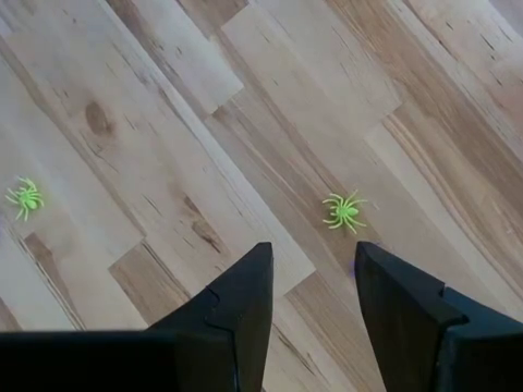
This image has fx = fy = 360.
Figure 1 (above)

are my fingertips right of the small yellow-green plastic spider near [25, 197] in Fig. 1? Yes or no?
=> Yes.
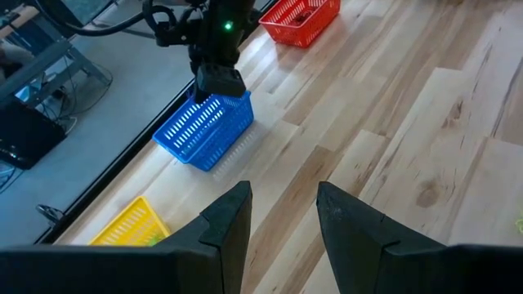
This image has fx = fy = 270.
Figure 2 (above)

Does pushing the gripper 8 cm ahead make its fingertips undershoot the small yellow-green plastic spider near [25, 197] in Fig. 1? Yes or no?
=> Yes.
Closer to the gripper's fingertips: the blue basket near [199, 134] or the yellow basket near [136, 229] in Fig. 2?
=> yellow basket
